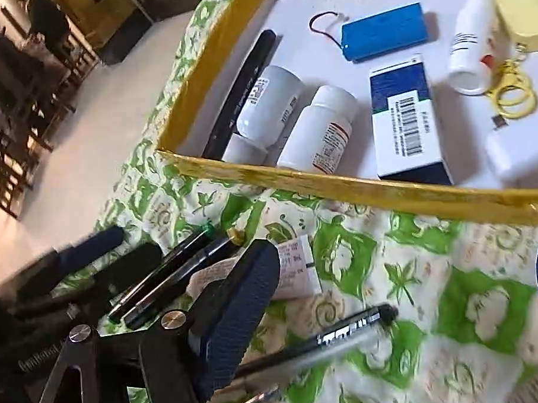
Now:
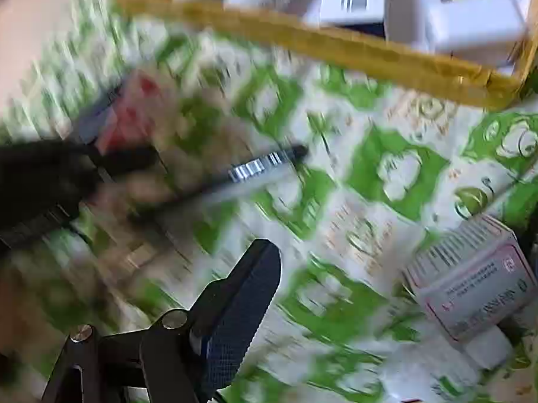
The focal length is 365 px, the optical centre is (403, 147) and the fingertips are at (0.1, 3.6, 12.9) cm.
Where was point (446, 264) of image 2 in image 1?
out of view
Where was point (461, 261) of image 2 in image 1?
out of view
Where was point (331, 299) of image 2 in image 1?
out of view
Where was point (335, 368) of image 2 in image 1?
out of view
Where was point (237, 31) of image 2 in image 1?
[297, 189]
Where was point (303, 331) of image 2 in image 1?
out of view
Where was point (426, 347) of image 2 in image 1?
out of view
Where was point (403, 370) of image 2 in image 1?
out of view
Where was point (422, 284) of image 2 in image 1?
out of view
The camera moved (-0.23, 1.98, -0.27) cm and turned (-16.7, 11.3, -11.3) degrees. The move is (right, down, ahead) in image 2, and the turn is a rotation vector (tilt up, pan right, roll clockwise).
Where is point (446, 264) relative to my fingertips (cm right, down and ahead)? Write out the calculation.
In image 1: out of view, so can't triangulate
Depth by eye ≈ 14.0 cm
Right of the camera ≈ 1.7 cm
Down from the camera ≈ 4.7 cm
From the fingertips = (right, down, depth) − fingertips = (1.7, 4.7, 14.0) − (0.1, 3.6, 12.9) = (1.6, 1.1, 1.1) cm
Between the fingers? maybe
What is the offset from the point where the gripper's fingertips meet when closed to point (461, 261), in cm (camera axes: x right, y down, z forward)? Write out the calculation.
In image 1: out of view, so can't triangulate
Depth by eye ≈ 13.6 cm
Right of the camera ≈ 2.2 cm
Down from the camera ≈ 4.4 cm
From the fingertips = (right, down, depth) − fingertips = (2.2, 4.4, 13.6) − (0.1, 3.6, 12.9) = (2.1, 0.8, 0.7) cm
Between the fingers? maybe
